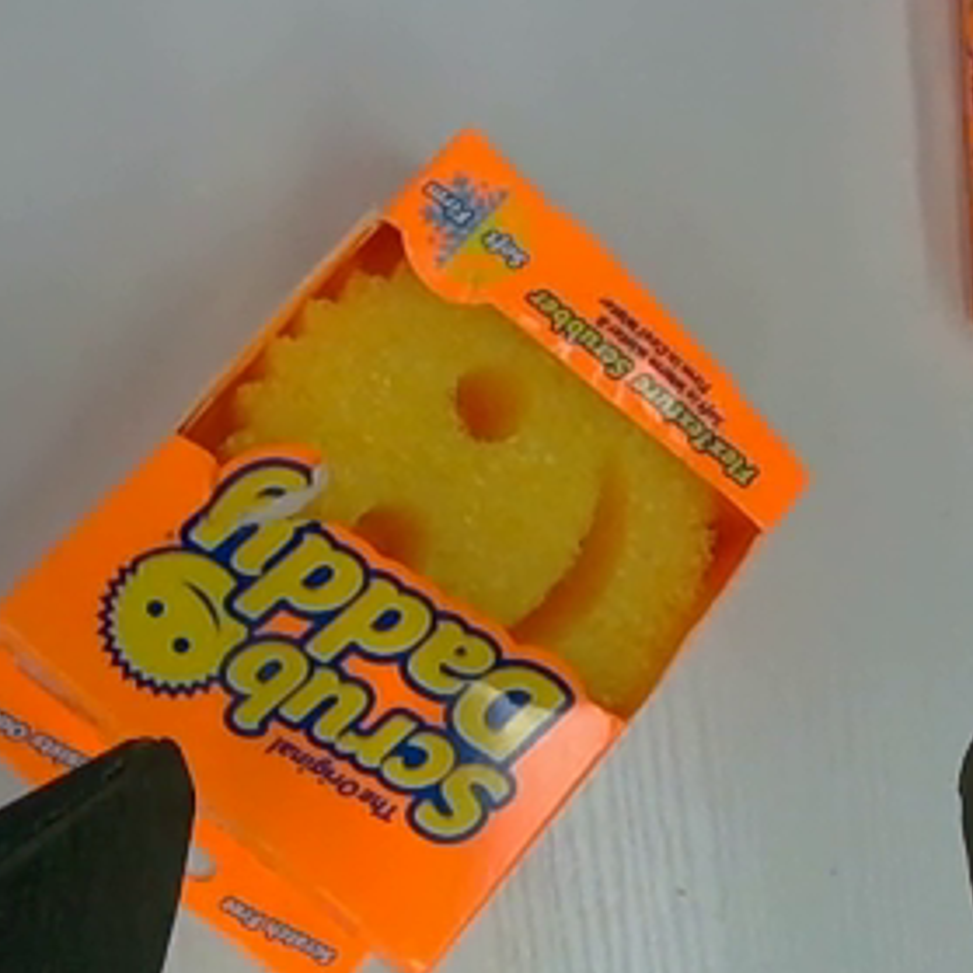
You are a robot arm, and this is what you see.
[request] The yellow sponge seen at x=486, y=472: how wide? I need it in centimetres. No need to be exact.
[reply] 5
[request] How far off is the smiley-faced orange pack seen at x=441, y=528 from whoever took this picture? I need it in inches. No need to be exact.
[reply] 10
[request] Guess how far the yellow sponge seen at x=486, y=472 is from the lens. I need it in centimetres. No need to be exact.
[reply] 27
